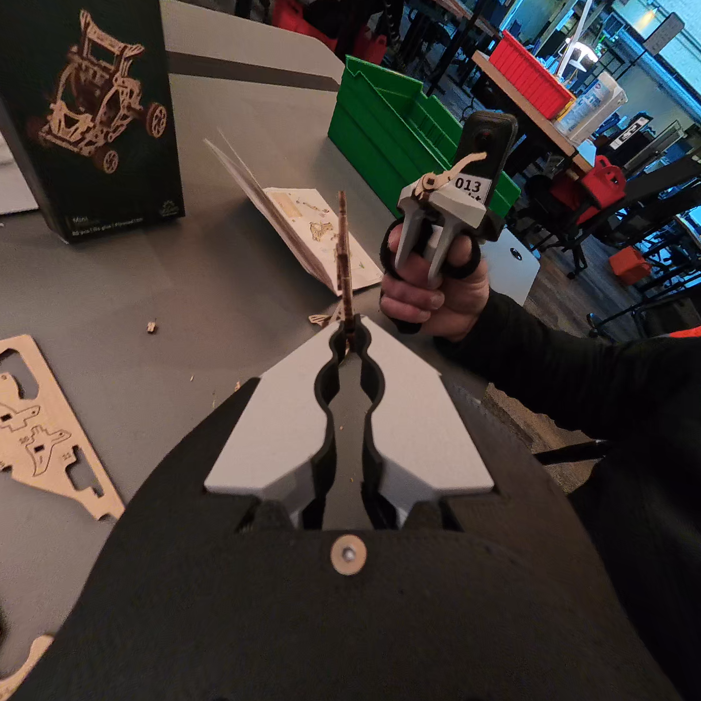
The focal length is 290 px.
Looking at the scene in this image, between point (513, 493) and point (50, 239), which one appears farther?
point (50, 239)

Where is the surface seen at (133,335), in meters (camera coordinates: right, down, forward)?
(-0.157, -0.011, 0.213)

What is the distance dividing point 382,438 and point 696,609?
24.9cm

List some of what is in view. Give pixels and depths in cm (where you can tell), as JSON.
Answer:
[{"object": "punched wooden sheet", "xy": [45, 428], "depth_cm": 16.6}, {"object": "grey table", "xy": [190, 303], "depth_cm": 24.4}, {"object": "open instruction booklet", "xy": [303, 227]}, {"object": "dark model box", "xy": [95, 114], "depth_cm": 18.3}, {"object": "green bin", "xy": [398, 125], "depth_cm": 40.1}]

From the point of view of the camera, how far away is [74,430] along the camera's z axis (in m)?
0.172

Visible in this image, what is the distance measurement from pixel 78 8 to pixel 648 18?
24.360 feet

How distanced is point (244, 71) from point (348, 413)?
1.838ft

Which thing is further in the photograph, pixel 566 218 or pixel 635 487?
pixel 566 218

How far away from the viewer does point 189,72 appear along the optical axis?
396 millimetres

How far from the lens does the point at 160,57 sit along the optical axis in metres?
0.192

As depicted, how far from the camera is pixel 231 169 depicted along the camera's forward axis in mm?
257

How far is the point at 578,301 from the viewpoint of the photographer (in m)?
2.716

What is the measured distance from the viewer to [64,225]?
0.675ft

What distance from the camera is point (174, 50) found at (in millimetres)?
404

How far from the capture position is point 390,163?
1.429 ft

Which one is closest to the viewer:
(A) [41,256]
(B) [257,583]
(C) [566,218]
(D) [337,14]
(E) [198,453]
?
(B) [257,583]

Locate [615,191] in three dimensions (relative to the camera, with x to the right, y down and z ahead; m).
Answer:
(1.563, -0.936, 1.736)

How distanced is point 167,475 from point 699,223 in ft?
21.898
